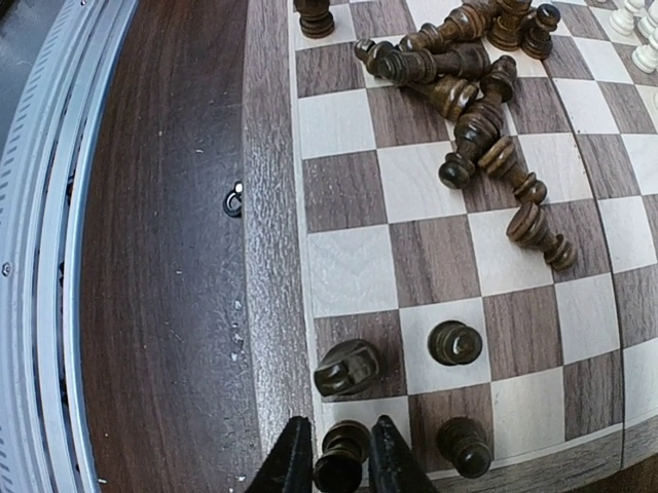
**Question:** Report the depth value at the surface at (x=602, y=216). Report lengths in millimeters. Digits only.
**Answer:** 113

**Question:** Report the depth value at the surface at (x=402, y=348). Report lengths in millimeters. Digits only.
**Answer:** 114

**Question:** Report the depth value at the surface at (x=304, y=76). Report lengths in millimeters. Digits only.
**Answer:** 144

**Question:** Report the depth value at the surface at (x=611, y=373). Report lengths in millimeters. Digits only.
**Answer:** 99

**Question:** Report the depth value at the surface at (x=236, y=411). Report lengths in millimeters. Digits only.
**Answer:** 139

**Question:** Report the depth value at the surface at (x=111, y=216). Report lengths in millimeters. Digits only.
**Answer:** 171

